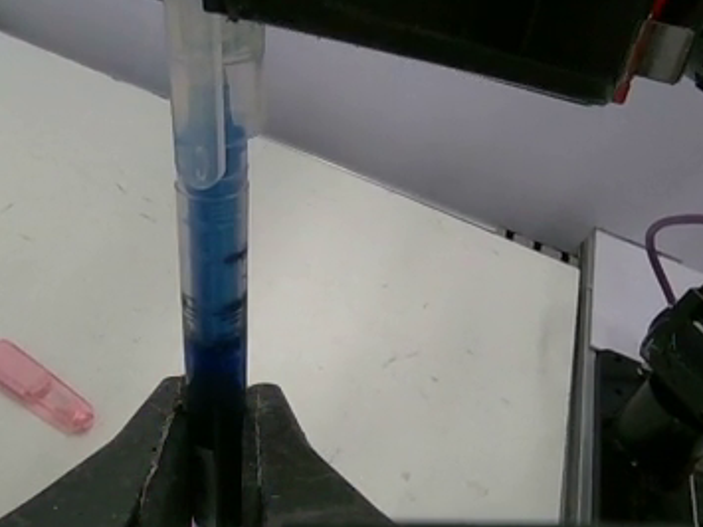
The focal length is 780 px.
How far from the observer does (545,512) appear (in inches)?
21.00

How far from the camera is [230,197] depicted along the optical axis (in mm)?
102

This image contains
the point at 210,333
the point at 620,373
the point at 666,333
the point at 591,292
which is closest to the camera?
the point at 210,333

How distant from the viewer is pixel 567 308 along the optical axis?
72.3 cm

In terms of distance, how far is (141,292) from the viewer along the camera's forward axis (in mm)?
567

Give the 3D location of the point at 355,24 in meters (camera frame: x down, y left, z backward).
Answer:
(-0.028, 0.000, -0.094)

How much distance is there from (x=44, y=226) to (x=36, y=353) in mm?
134

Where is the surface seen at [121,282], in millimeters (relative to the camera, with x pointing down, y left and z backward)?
(14, 172, -568)

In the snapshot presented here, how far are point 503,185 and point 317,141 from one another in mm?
198

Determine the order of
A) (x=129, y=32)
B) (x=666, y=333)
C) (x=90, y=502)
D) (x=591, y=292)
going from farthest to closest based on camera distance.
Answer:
(x=129, y=32)
(x=591, y=292)
(x=666, y=333)
(x=90, y=502)

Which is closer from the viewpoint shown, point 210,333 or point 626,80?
point 210,333

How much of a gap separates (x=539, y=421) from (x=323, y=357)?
0.170 m

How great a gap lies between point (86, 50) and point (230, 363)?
32.15 inches

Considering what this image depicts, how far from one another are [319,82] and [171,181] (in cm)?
21.0

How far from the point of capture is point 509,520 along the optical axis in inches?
20.42

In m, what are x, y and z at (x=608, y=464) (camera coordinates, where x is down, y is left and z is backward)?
(0.143, -0.181, -0.567)

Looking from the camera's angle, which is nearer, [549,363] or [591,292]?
[549,363]

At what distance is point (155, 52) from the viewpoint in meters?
0.827

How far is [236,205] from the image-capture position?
0.104 meters

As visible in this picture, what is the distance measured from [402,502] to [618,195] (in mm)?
443

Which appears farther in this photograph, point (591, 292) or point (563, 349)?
point (591, 292)

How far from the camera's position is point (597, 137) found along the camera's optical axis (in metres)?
0.784

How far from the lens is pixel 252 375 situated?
1.773 feet
